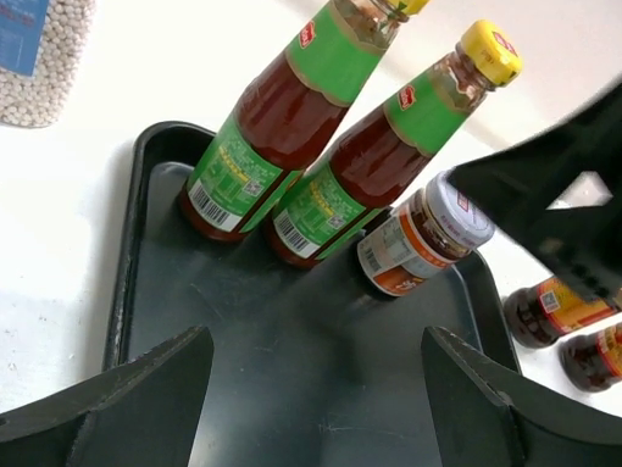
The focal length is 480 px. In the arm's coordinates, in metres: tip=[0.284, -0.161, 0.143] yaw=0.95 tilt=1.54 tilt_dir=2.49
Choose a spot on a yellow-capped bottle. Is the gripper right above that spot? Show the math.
Yellow-capped bottle: pixel (372, 162)
Going straight down, the gripper lands at: (159, 446)
Offset right in the picture: about 0.049 m
Offset up in the picture: about 0.140 m
Picture right, in the arm's axes = (cos(yaw), sin(yaw)) = (cos(0.95), sin(0.95)) = (0.582, 0.813)
Picture up, in the arm's axes = (-sin(yaw), cos(yaw)) = (-0.813, 0.582)
Move = offset right * picture right + offset up * picture up = 0.049 * (0.582, 0.813) + 0.140 * (-0.813, 0.582) = (-0.085, 0.121) m
New position = tip + move = (0.284, -0.161) + (-0.085, 0.121) = (0.199, -0.040) m
Distance to move = sqrt((-0.085)^2 + 0.121^2) = 0.148 m
Lined up (within 0.02 m)? 0.148 >= 0.02, so no
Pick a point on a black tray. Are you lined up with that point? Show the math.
Black tray: pixel (316, 424)
Going straight down, the gripper lands at: (159, 446)
Offset right in the picture: about 0.092 m
Offset up in the picture: about 0.030 m
Picture right, in the arm's axes = (cos(yaw), sin(yaw)) = (cos(0.95), sin(0.95)) = (0.582, 0.813)
Picture up, in the arm's axes = (-sin(yaw), cos(yaw)) = (-0.813, 0.582)
Move = offset right * picture right + offset up * picture up = 0.092 * (0.582, 0.813) + 0.030 * (-0.813, 0.582) = (0.029, 0.092) m
New position = tip + move = (0.284, -0.161) + (0.029, 0.092) = (0.313, -0.069) m
Distance to move = sqrt(0.029^2 + 0.092^2) = 0.096 m
Lined up (within 0.02 m)? 0.096 >= 0.02, so no
